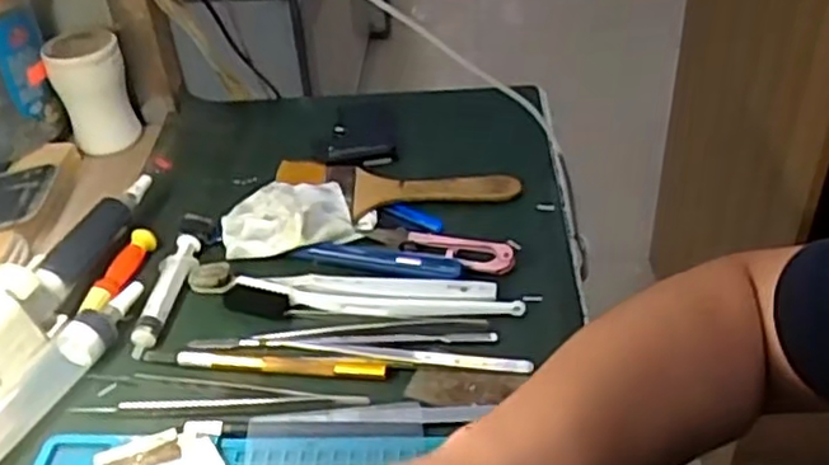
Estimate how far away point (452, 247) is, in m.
0.498
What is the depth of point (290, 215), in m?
0.517
